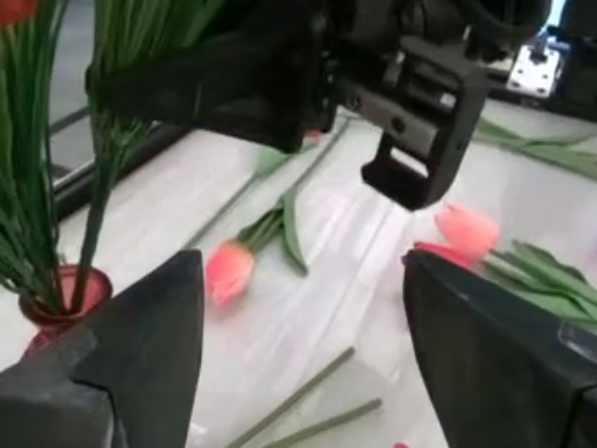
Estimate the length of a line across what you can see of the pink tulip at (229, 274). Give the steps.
Actual size ≈ 3.1 cm
Edge pixels: (211, 259), (245, 288)
Size in the image = √((245 − 211)² + (288 − 259)²) = 45 px
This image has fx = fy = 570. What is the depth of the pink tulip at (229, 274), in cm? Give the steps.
Depth = focal length × actual size / size in the image = 570 × 3.1 / 45 = 39.3 cm
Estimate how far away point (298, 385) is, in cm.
33.4
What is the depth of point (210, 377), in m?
0.337
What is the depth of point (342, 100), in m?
0.221
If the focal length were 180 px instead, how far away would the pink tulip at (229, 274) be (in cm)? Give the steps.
Depth = focal length × actual size / size in the image = 180 × 3.1 / 45 = 12.4 cm
